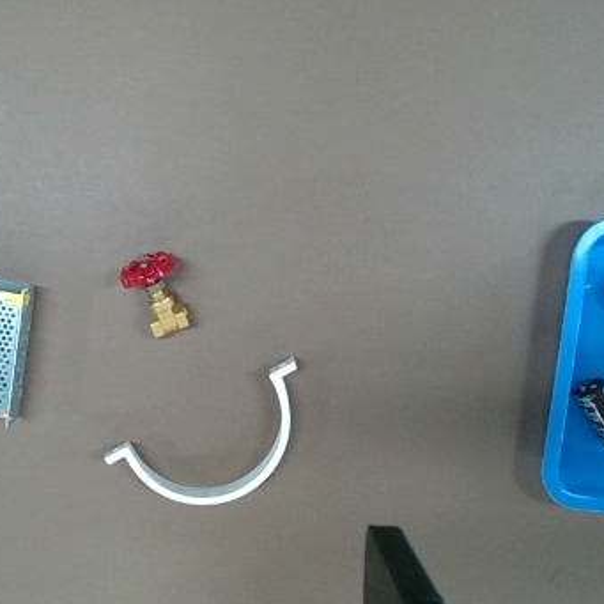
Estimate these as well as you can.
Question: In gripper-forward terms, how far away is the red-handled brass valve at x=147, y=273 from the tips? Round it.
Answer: Estimated 44 centimeters.

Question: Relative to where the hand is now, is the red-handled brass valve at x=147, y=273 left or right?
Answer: Left, that's it.

